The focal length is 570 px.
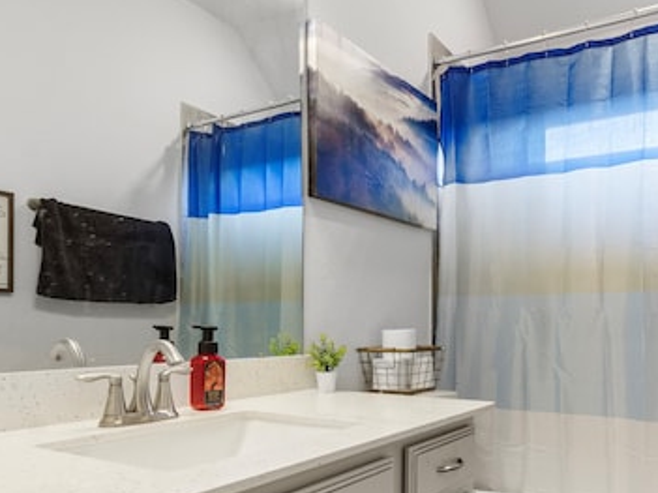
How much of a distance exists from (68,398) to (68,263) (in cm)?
25

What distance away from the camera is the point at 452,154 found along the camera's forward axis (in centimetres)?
234

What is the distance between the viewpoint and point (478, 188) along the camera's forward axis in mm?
2255

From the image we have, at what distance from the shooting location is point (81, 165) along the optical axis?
1.20 meters

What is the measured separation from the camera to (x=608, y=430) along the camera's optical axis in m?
1.87

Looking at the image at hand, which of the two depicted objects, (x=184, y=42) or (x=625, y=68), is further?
(x=625, y=68)

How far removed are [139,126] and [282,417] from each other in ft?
2.26

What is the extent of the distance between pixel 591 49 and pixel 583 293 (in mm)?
892

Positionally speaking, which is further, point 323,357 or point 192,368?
point 323,357

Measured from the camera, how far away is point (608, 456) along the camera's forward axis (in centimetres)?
185

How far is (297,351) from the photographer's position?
162 centimetres

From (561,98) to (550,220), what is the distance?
0.46m

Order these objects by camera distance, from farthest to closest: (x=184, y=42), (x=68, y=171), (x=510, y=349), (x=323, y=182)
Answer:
1. (x=510, y=349)
2. (x=323, y=182)
3. (x=184, y=42)
4. (x=68, y=171)

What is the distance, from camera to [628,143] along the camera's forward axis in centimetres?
194

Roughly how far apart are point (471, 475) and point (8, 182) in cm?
116

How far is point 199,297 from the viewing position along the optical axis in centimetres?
139

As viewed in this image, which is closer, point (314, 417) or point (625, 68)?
point (314, 417)

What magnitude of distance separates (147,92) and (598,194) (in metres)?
1.51

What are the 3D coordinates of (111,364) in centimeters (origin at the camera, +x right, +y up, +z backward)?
(-43, -24, -121)

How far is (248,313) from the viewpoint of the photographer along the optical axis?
1.50m

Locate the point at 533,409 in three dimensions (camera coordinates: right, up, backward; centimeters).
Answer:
(77, -62, -203)

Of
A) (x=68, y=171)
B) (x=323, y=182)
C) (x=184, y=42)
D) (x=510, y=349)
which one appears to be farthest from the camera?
(x=510, y=349)

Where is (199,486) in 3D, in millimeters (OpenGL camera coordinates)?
(-151, -286, -679)
